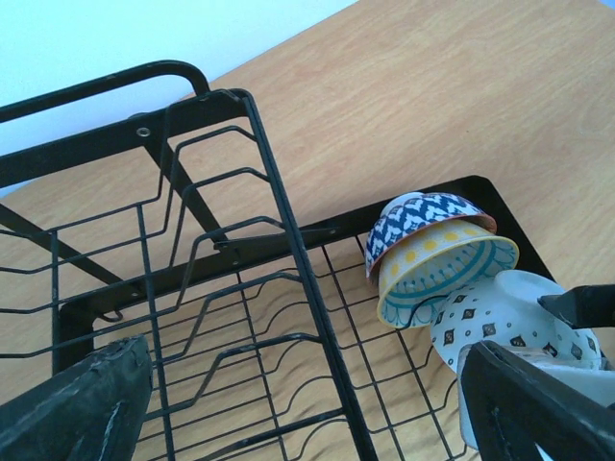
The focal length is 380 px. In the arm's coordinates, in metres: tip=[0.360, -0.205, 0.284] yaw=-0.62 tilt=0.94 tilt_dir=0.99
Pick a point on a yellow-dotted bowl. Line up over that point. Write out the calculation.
Yellow-dotted bowl: at (424, 259)
Going straight down, the gripper lands at: (323, 407)
Error right in the picture ~ 0.074 m
Error up in the picture ~ 0.092 m
Picture right, in the arm's axes = (cos(yaw), sin(yaw)) = (cos(-0.62), sin(-0.62)) = (0.814, -0.581)
Picture up, in the arm's axes = (-sin(yaw), cos(yaw)) = (0.581, 0.814)
Move = error right * picture right + error up * picture up = 0.074 * (0.814, -0.581) + 0.092 * (0.581, 0.814) = (0.114, 0.032) m
Target = tip + move = (0.360, -0.205) + (0.114, 0.032) = (0.474, -0.173) m
Distance to move = sqrt(0.114**2 + 0.032**2) = 0.118 m
Already lined up (within 0.02 m)? 0.118 >= 0.02, so no
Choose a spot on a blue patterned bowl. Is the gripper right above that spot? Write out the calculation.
Blue patterned bowl: at (413, 211)
Going straight down, the gripper lands at: (323, 407)
Error right in the picture ~ 0.073 m
Error up in the picture ~ 0.134 m
Picture right, in the arm's axes = (cos(yaw), sin(yaw)) = (cos(-0.62), sin(-0.62)) = (0.814, -0.581)
Picture up, in the arm's axes = (-sin(yaw), cos(yaw)) = (0.581, 0.814)
Move = error right * picture right + error up * picture up = 0.073 * (0.814, -0.581) + 0.134 * (0.581, 0.814) = (0.137, 0.067) m
Target = tip + move = (0.360, -0.205) + (0.137, 0.067) = (0.497, -0.138) m
Distance to move = sqrt(0.137**2 + 0.067**2) = 0.153 m
Lined up (within 0.02 m)? 0.153 >= 0.02, so no
